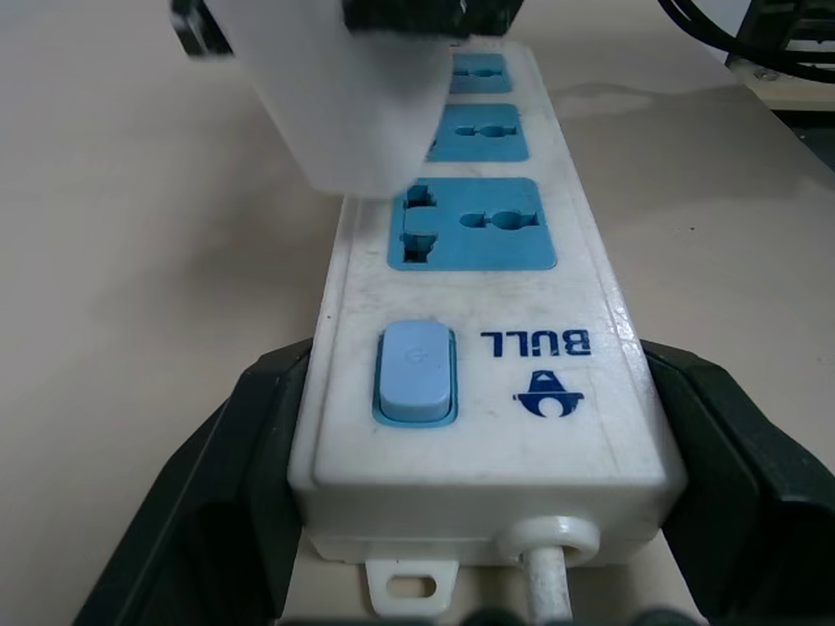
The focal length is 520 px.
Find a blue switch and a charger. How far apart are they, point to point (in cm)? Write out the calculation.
Blue switch: at (415, 373), depth ≈ 7.9 cm
Charger: at (342, 110), depth ≈ 7.0 cm
Difference in the image plane ≈ 3.8 cm
Depth difference = 7.9 - 7.0 = 0.9 cm
Distance = √(difference in the image plane² + depth difference²) = √(3.8² + 0.9²) = 3.9 cm
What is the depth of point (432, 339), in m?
0.083
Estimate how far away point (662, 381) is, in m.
0.081
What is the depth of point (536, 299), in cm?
9.4
